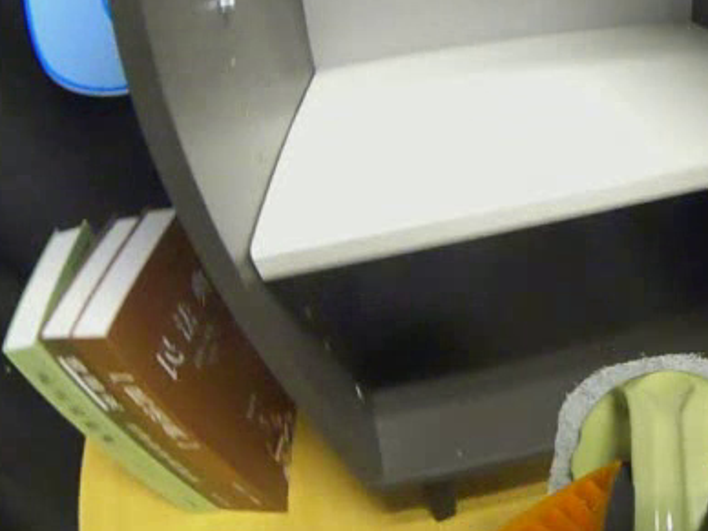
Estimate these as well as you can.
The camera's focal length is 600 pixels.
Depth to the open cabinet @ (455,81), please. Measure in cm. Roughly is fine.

41 cm

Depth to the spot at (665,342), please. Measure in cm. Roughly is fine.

39 cm

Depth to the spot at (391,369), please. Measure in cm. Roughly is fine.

46 cm

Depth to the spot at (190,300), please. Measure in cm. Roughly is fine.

49 cm

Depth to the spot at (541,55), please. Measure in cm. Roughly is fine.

42 cm

